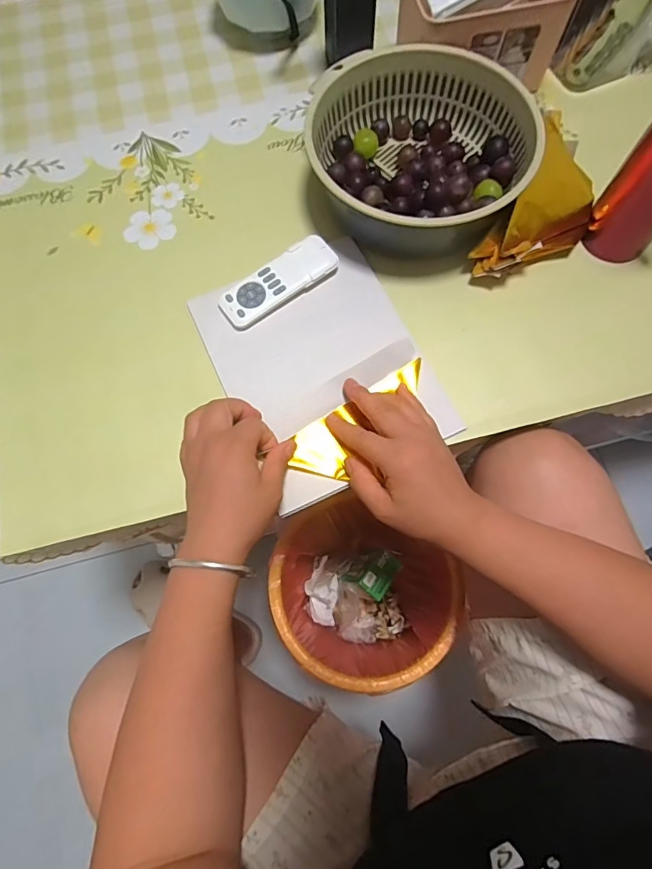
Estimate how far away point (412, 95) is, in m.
0.43
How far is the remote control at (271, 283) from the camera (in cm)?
46.9
